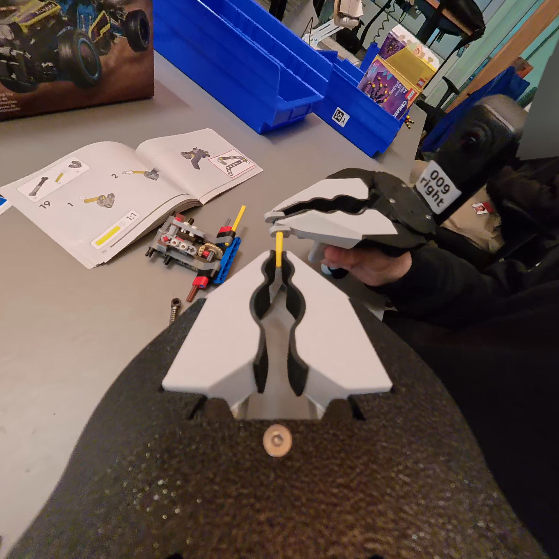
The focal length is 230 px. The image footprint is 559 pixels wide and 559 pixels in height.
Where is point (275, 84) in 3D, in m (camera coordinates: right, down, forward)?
(-0.005, -0.285, 0.343)

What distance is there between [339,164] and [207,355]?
1.677ft

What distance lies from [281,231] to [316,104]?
1.533 feet

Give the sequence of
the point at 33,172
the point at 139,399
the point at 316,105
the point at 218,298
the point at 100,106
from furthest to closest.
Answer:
1. the point at 316,105
2. the point at 100,106
3. the point at 33,172
4. the point at 218,298
5. the point at 139,399

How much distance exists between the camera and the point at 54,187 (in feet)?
0.678

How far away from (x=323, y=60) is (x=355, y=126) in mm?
199

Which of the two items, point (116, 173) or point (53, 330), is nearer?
point (53, 330)

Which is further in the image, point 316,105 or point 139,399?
point 316,105

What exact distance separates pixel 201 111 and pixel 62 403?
41.6 cm

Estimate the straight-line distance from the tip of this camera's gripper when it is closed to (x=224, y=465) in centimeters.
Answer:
11.9

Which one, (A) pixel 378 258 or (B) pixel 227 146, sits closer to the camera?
(A) pixel 378 258

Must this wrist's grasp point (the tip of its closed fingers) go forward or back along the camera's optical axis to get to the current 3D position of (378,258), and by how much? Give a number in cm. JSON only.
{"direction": "forward", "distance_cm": 7.2}

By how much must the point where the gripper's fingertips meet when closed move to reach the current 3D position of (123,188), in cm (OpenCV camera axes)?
(-14.8, -7.1, 6.9)

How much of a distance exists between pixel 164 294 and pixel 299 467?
194mm

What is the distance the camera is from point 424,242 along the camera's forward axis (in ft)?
0.651

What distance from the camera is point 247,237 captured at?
28.0cm

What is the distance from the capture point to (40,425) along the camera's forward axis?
0.139 metres

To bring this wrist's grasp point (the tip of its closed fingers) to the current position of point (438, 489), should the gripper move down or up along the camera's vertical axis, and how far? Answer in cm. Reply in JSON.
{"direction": "down", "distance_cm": 5.3}

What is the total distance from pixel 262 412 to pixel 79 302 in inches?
6.53

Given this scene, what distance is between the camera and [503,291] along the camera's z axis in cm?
29.9

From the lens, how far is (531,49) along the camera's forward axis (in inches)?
183.06

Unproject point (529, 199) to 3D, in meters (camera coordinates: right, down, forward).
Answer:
(0.699, -0.225, 0.657)

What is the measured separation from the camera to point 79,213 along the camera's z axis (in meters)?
0.204

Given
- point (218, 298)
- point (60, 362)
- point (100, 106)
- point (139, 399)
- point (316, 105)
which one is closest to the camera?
point (139, 399)

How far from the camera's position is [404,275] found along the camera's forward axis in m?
0.260

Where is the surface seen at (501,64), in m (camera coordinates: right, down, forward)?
(2.420, -2.341, 2.557)

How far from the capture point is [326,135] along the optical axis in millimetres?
529
